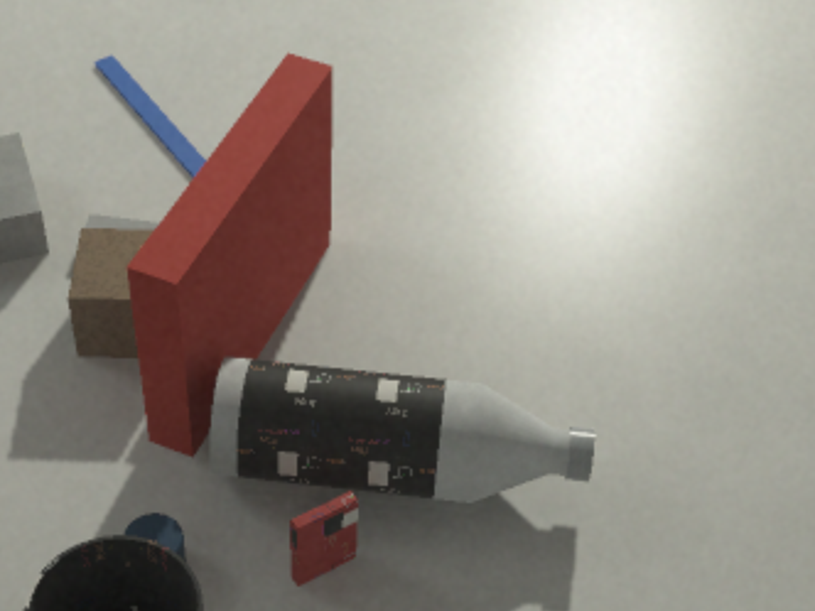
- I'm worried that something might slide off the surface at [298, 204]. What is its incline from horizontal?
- 90°.
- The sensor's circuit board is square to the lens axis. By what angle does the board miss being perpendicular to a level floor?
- 47°.
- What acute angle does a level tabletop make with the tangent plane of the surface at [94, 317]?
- 90°.
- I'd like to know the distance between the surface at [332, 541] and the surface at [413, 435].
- 7.2 cm.
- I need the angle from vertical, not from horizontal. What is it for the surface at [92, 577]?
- 1°.
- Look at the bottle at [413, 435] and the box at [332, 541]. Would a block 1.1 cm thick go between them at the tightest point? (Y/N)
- Y.
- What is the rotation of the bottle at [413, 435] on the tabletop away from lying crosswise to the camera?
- 5°.
